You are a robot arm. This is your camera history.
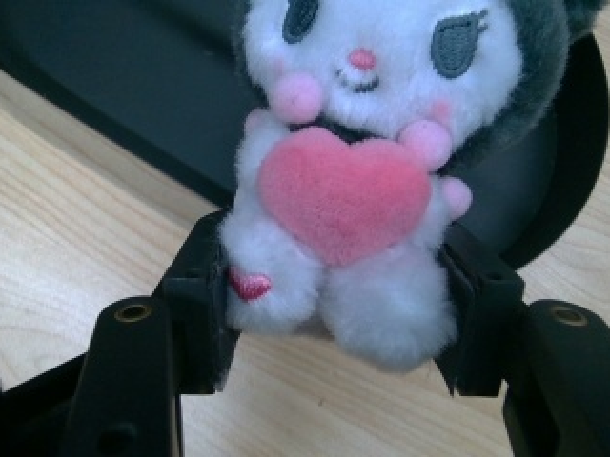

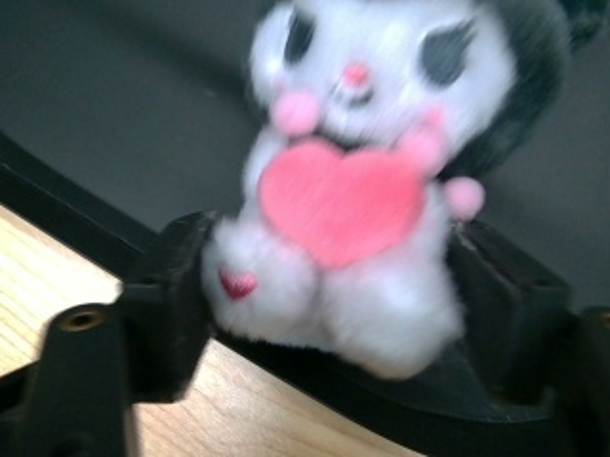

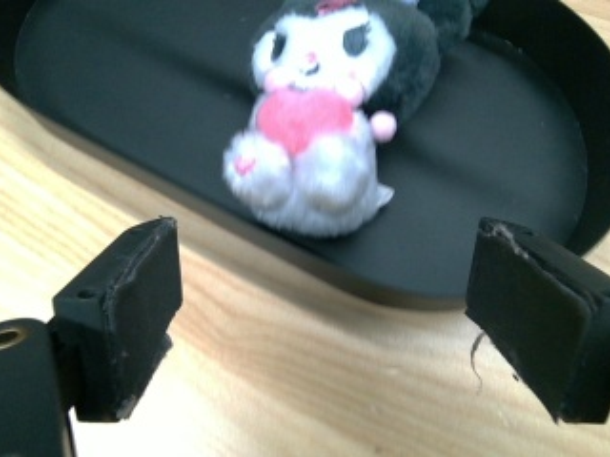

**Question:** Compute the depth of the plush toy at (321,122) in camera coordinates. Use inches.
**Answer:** 5.4

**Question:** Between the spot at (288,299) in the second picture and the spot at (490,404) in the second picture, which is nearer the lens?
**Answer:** spot at (288,299) in the second picture

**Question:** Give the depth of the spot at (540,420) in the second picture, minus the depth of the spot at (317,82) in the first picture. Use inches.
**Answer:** 2.2

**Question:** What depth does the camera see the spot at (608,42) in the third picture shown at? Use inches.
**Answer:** 8.3

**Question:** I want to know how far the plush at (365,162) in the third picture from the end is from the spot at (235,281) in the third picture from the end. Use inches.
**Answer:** 1.3

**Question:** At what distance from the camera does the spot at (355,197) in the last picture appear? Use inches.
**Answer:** 5.4

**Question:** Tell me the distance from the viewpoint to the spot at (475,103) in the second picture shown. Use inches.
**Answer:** 3.1

